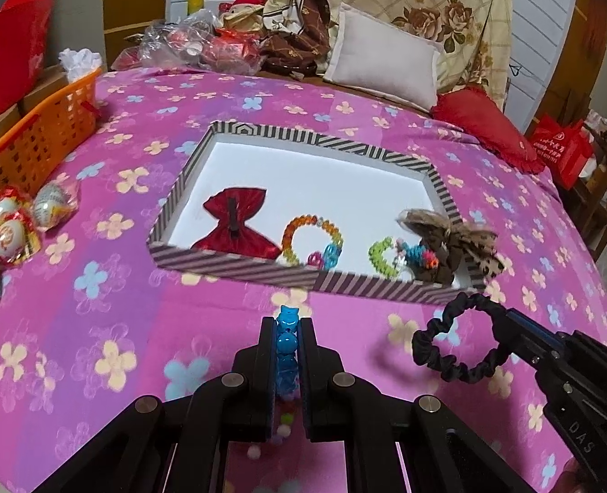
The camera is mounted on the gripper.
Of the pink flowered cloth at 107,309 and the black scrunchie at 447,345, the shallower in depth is the pink flowered cloth.
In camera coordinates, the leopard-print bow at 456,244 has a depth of 273 millimeters.
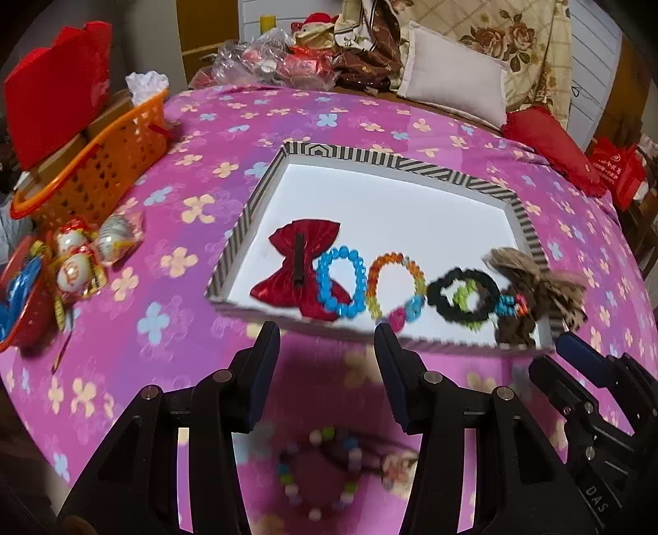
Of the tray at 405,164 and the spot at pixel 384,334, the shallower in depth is the spot at pixel 384,334.
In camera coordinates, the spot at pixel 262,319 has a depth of 182 millimeters.
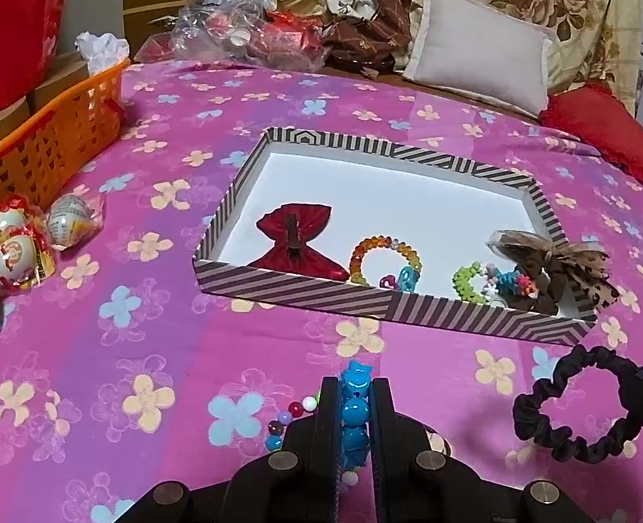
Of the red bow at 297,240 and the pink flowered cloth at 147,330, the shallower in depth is the pink flowered cloth.
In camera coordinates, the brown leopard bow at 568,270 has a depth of 276 millimeters.
